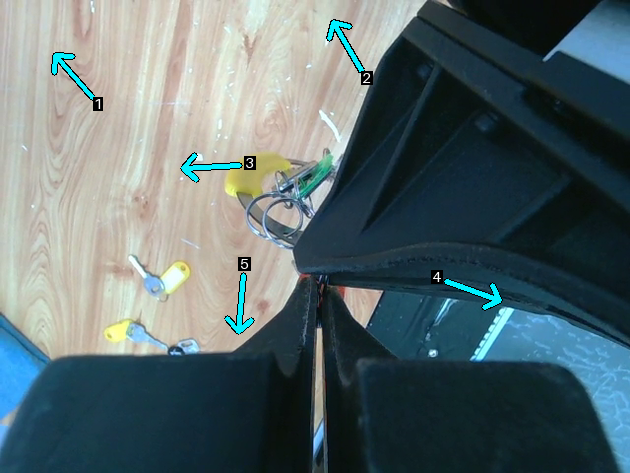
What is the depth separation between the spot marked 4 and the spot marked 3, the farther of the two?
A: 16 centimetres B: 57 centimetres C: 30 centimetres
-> C: 30 centimetres
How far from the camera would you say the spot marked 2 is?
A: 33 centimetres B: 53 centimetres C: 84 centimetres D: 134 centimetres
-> A: 33 centimetres
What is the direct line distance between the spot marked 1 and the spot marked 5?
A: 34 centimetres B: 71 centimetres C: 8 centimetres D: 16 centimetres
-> A: 34 centimetres
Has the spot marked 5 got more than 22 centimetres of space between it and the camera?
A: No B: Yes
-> B: Yes
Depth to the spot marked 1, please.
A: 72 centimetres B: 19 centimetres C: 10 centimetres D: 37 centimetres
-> D: 37 centimetres
